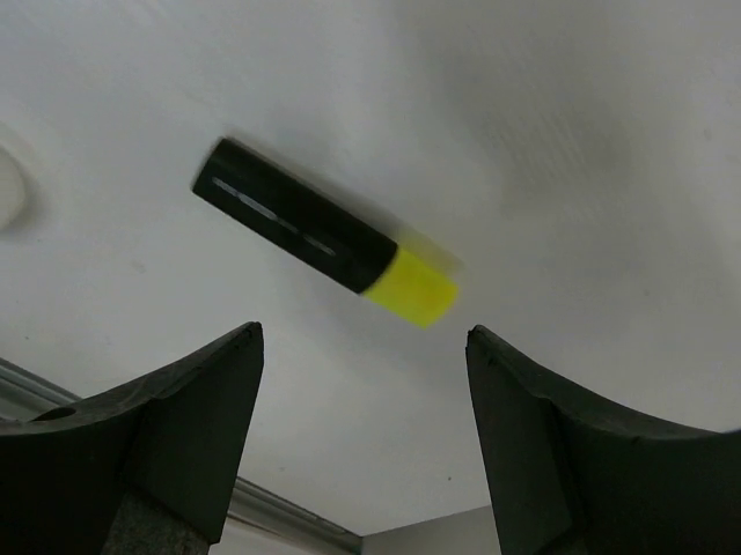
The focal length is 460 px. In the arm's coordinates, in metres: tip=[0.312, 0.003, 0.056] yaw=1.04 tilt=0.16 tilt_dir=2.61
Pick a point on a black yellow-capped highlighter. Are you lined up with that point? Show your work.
Black yellow-capped highlighter: at (237, 182)
Spot straight below the gripper: (365, 277)
Gap right in the image ≈ -0.041 m
Gap up in the image ≈ 0.037 m
Image right, in the arm's axes = (cos(yaw), sin(yaw)) = (cos(1.04), sin(1.04)) = (0.506, 0.862)
Image up, in the arm's axes = (-sin(yaw), cos(yaw)) = (-0.862, 0.506)
Move = gap right × image right + gap up × image up = -0.041 × (0.506, 0.862) + 0.037 × (-0.862, 0.506) = (-0.053, -0.017) m
Goal = tip + move = (0.312, 0.003) + (-0.053, -0.017) = (0.259, -0.014) m
Length of the move = √((-0.053)² + (-0.017)²) = 0.056 m
Lined up (within 0.02 m)? 0.056 ≥ 0.02, so no
